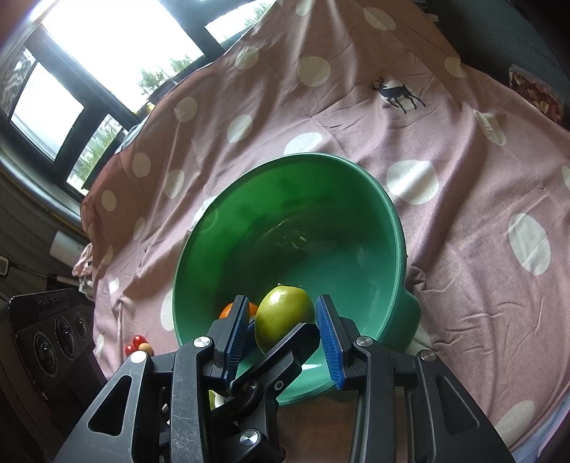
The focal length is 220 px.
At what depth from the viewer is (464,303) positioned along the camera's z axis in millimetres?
129

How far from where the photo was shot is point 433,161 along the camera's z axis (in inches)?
8.03

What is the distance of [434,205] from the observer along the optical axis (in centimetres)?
17.3

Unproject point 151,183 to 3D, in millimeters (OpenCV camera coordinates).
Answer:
(-355, -164, 497)

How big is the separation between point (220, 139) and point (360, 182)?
376 mm

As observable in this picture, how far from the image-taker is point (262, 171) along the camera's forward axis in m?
0.21

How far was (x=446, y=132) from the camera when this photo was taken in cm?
21.5

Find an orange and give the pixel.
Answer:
(226, 312)

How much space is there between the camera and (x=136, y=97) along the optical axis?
2.620 feet

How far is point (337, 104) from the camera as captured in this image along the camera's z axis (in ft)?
1.06

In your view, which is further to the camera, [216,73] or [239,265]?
[216,73]

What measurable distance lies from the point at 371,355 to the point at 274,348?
0.04 metres

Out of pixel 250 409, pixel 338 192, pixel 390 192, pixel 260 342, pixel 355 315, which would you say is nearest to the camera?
pixel 250 409

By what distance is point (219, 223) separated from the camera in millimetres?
233

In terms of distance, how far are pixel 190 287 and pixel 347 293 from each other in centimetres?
15.2

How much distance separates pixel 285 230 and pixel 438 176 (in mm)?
189

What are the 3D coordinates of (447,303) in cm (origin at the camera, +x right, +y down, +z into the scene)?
(13.3, 4.8, 13.8)

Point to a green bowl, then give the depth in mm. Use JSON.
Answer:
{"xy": [303, 155], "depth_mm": 181}

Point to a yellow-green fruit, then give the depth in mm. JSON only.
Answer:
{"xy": [285, 313], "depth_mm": 115}
